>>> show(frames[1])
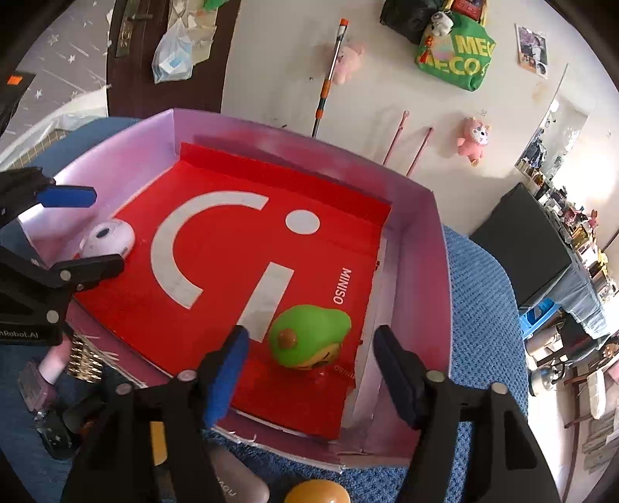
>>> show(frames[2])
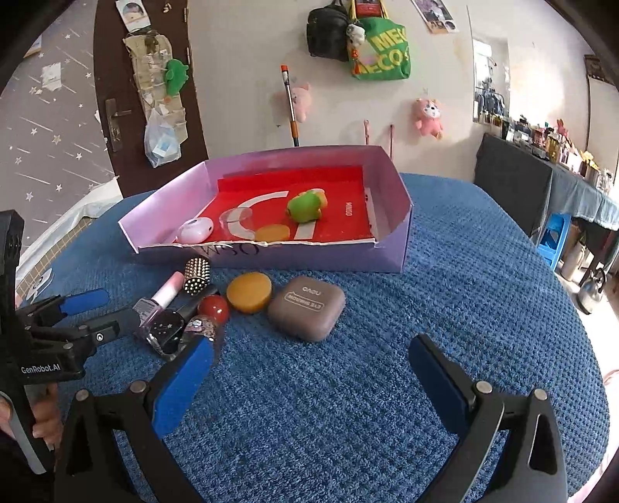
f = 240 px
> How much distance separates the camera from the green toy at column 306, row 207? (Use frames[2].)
262 mm
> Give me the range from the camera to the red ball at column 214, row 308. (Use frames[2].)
166 mm
